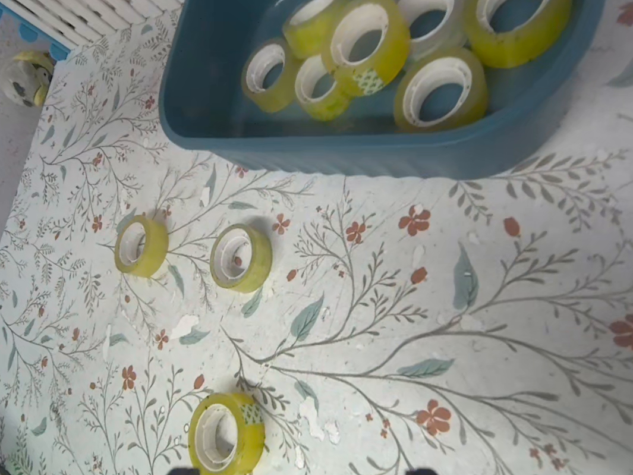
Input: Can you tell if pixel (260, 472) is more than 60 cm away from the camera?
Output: no
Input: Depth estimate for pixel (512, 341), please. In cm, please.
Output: 18.6
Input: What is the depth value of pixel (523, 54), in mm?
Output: 212
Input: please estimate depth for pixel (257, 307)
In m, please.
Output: 0.269
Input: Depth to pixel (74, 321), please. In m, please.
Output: 0.382
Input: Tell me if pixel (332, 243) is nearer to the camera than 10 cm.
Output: no
